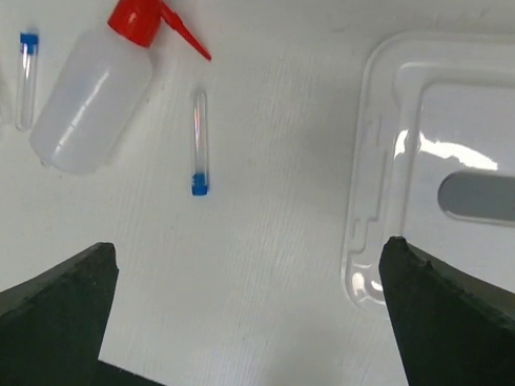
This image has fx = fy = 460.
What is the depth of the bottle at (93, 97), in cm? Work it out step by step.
True size ≈ 15.1 cm
Edge pixels: (35, 154), (177, 16)
Size in pixels = √((177 - 35)² + (154 - 16)²) = 198 px
Distance = focal length × true size / size in pixels = 460 × 15.1 / 198 = 35.1 cm
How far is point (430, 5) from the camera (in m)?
0.313
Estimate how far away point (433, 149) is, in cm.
32.2
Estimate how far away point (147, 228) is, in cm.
40.2
